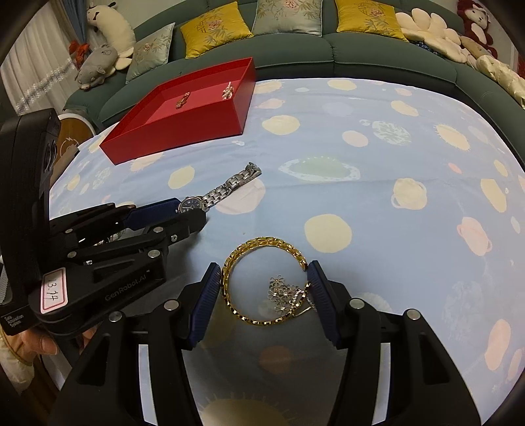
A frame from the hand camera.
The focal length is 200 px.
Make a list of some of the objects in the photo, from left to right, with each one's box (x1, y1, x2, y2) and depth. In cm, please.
1. red box: [100, 58, 256, 165], 35.4 cm
2. gold brooch: [222, 82, 233, 100], 30.4 cm

